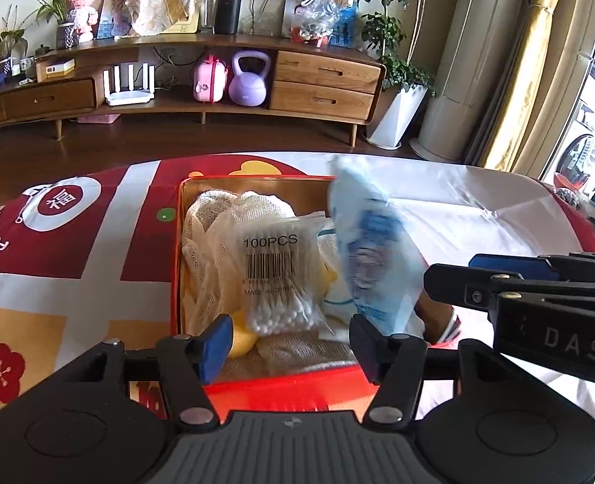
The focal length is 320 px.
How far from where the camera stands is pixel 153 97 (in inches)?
53.63

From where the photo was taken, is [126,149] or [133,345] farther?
[126,149]

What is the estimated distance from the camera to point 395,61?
1.346 meters

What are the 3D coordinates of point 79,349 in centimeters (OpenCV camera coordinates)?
(-15.9, 7.9, 18.8)

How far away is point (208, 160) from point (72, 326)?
26.5 centimetres

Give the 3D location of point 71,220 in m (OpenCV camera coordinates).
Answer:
(-0.236, -0.023, 0.276)

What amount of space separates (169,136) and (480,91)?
62.48 inches

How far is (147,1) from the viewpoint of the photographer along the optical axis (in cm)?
107.3

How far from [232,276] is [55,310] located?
0.158 meters

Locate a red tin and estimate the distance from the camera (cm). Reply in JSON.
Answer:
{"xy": [273, 391], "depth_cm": 15.3}

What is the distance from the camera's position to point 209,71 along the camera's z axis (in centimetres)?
125.4

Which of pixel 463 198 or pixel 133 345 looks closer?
pixel 133 345

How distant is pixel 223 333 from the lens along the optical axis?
4.79 inches

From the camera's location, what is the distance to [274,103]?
138.8 centimetres

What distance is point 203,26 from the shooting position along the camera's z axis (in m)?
1.305

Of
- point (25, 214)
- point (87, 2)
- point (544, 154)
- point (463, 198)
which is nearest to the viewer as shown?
point (25, 214)

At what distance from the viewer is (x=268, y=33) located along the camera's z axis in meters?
1.426

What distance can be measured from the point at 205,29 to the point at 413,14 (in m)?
1.063
